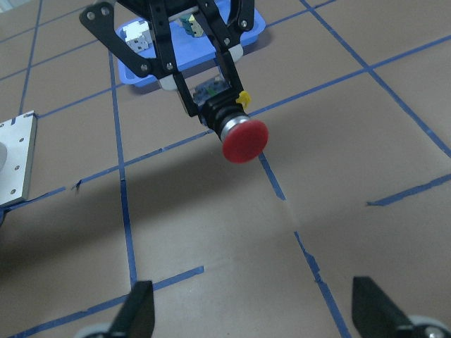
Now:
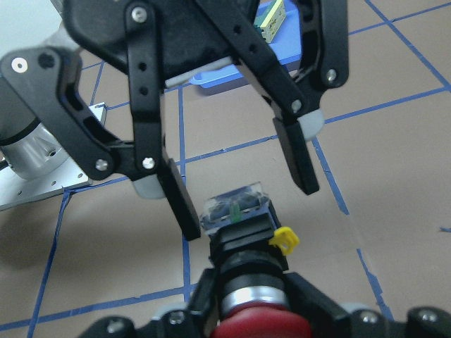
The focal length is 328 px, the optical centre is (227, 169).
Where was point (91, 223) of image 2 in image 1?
[29, 241]
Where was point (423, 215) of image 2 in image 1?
[351, 192]
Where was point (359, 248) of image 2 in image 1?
[297, 231]
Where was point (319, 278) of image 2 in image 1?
[262, 265]
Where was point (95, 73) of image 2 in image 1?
[21, 81]
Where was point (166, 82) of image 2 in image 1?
moved
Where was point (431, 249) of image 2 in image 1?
[360, 223]
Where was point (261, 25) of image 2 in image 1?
[189, 19]
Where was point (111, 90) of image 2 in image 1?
[39, 97]
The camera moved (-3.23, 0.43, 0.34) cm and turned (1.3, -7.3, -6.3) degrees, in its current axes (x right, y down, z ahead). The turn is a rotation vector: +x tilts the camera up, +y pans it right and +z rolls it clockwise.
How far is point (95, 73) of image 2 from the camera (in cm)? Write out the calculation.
In image 1: (21, 81)
Lens distortion: small
With the camera's turn undone = (21, 81) rotated by (-1.3, 7.3, 6.3) degrees = (86, 76)
Disparity in x = 86 - 95 = -9 px, too small to triangulate
Depth ≈ 93.3 cm
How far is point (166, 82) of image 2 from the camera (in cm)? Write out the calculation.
In image 1: it moved, so can't triangulate
Depth ≈ 13.6 cm
